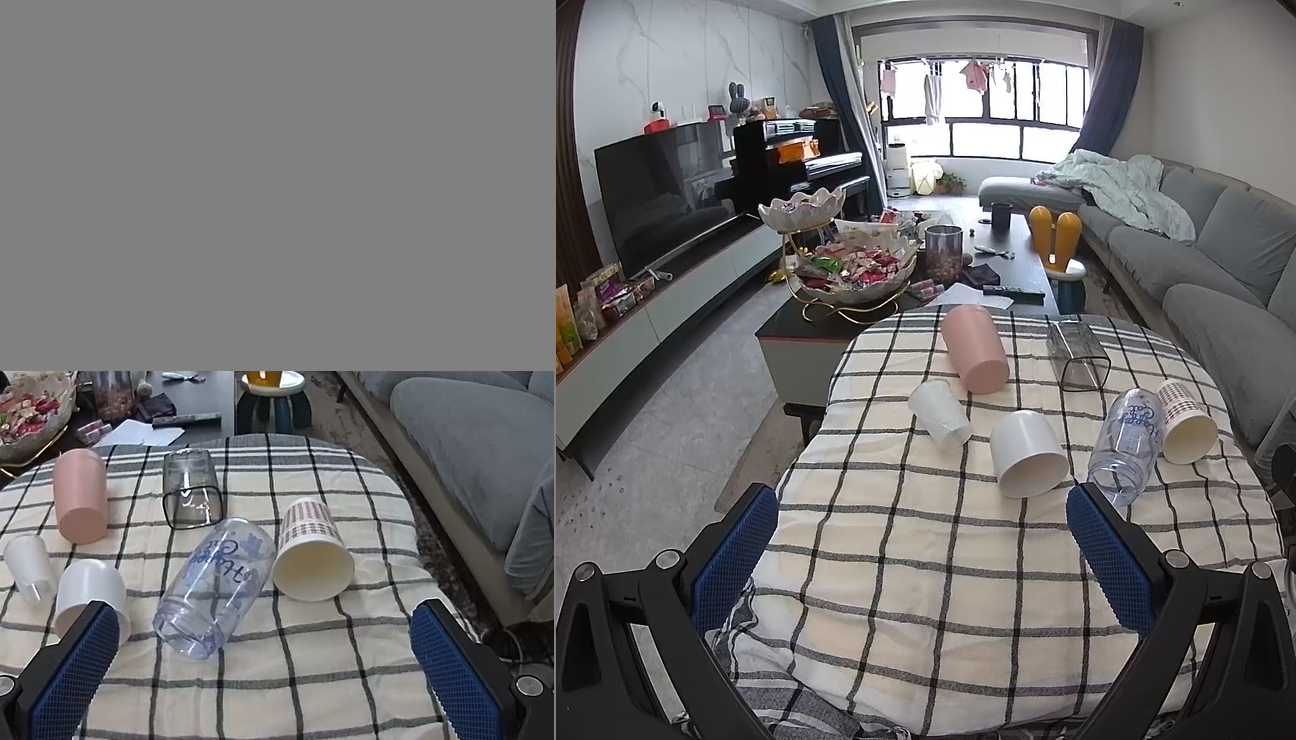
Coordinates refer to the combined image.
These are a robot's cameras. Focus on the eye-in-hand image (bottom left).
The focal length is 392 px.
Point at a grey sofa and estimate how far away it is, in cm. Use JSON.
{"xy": [481, 417], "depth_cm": 88.6}
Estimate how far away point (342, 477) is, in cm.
52.8
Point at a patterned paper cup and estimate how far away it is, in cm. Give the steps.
Position in the image: (313, 556)
Edges: (278, 544), (351, 556)
Size in the image = √((351 - 278)² + (556 - 544)²) = 74 px
Physical size ≈ 6.7 cm
Depth = focal length · physical size / size in the image = 392 · 6.7 / 74 = 35.5 cm
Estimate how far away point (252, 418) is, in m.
1.663
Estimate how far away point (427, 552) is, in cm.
109.6
